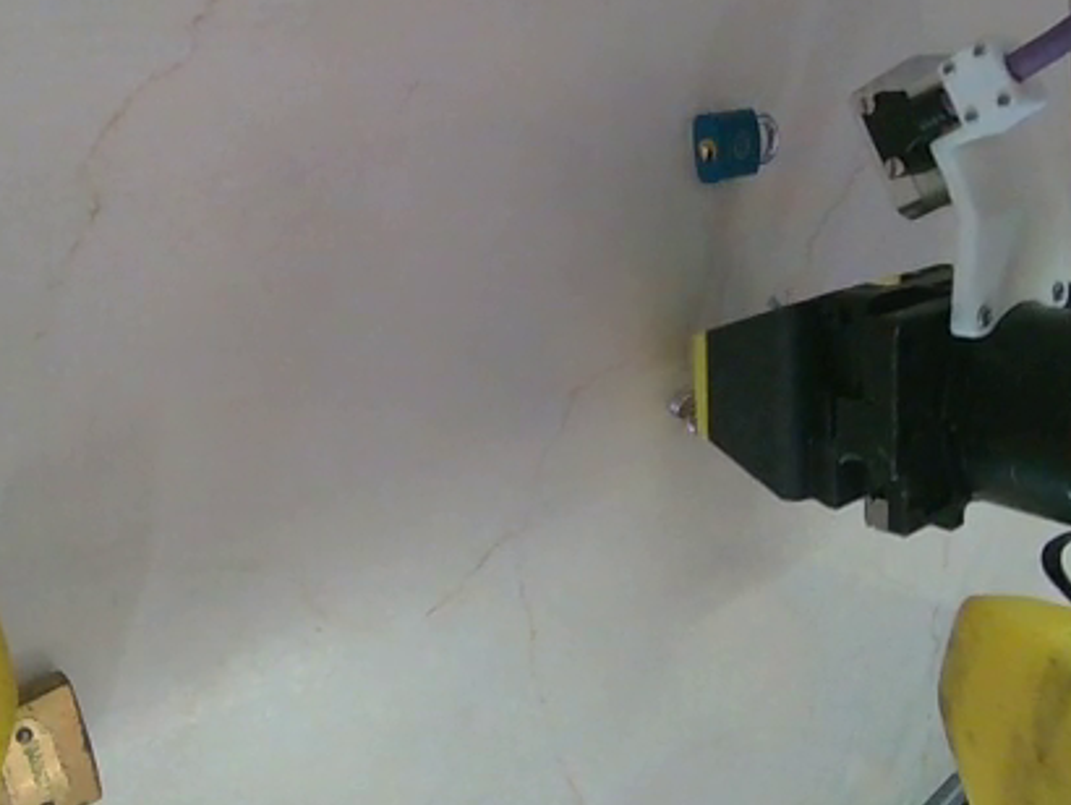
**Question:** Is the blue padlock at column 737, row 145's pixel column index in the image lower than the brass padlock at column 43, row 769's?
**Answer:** no

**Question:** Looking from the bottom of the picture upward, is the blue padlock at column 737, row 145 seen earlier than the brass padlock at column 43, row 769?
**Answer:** no

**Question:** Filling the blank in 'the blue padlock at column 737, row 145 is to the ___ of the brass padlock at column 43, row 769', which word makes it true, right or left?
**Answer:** right

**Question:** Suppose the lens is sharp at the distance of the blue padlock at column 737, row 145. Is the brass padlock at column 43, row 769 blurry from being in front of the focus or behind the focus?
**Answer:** in front of the focus

